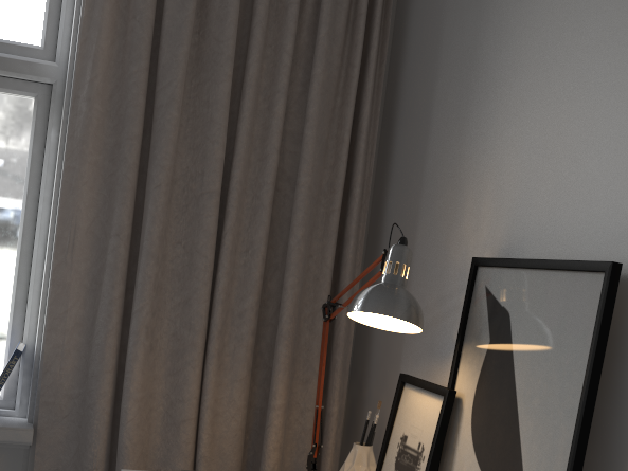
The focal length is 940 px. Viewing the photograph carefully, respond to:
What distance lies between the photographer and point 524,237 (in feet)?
6.34

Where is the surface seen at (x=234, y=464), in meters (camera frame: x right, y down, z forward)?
(-0.22, 0.62, 2.51)

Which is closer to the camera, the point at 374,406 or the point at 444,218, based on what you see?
the point at 444,218

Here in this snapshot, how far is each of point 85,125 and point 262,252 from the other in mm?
573

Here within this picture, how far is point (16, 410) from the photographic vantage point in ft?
8.35

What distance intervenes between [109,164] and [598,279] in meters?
1.36

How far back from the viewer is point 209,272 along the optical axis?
2.49 m

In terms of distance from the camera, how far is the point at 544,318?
1719mm

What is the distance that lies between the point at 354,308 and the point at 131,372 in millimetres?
725

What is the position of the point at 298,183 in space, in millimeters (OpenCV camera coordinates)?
(-44, -140, 2560)

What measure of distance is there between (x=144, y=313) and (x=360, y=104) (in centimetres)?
84

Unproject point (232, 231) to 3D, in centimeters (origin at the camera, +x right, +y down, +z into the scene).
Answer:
(-22, -1, 252)

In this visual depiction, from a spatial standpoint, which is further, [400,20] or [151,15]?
[400,20]

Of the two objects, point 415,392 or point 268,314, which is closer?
point 415,392

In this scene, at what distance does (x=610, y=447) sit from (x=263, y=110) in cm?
140

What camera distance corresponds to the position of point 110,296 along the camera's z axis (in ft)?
7.92

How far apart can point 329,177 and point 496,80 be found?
0.64 m

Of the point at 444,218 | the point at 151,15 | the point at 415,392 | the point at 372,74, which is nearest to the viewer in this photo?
the point at 415,392

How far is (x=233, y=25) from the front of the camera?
8.27 feet

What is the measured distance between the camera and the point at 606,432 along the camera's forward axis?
1.58 metres

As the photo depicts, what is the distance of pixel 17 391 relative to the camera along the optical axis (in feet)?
8.36

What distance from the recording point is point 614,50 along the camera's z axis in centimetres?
173

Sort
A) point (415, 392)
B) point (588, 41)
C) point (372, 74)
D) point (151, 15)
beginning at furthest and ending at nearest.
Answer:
point (372, 74) > point (151, 15) > point (415, 392) > point (588, 41)
